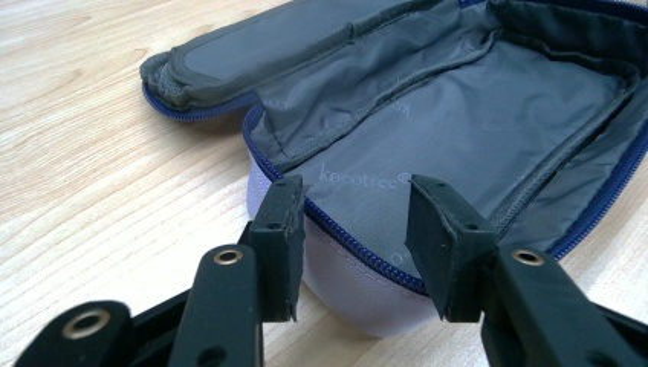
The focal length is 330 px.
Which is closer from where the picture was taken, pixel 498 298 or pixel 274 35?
pixel 498 298

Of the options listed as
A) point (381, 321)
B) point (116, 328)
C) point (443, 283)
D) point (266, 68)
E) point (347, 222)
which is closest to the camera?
point (116, 328)

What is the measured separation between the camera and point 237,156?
17.9 cm

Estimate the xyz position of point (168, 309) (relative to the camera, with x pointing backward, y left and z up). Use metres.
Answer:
(-0.064, 0.030, -0.024)

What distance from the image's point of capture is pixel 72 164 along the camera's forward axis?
172mm

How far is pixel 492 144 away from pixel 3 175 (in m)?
0.253

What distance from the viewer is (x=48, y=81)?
0.676 ft

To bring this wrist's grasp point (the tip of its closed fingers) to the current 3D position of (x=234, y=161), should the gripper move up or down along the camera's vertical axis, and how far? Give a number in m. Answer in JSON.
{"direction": "up", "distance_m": 0.019}

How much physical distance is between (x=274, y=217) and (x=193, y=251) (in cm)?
8.7

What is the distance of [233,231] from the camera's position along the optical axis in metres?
0.154

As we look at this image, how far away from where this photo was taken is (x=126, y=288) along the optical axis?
138 millimetres

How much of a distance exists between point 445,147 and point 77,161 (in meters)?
0.194

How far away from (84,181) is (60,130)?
0.043m

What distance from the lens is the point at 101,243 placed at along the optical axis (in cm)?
14.8

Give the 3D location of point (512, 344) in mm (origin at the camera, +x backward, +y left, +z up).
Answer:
(-62, -36, -30)

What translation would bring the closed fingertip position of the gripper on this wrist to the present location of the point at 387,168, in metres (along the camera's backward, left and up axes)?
(-0.052, -0.022, 0.015)

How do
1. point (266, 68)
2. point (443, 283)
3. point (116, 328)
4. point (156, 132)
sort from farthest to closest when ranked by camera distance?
point (156, 132)
point (266, 68)
point (443, 283)
point (116, 328)

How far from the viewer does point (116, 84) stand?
0.207 metres

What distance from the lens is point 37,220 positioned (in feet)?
0.503

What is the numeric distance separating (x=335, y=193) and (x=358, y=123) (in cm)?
4.8

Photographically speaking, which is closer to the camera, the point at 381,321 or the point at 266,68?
the point at 381,321

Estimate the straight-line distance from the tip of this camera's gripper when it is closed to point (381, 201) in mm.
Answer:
42

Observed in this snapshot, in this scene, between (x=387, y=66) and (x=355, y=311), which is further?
(x=387, y=66)

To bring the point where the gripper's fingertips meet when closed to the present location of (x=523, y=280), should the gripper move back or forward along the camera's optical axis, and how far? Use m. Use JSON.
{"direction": "back", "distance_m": 0.053}

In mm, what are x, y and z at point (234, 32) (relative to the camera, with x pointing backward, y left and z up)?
(-215, 58, 98)

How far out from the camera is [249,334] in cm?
5.0
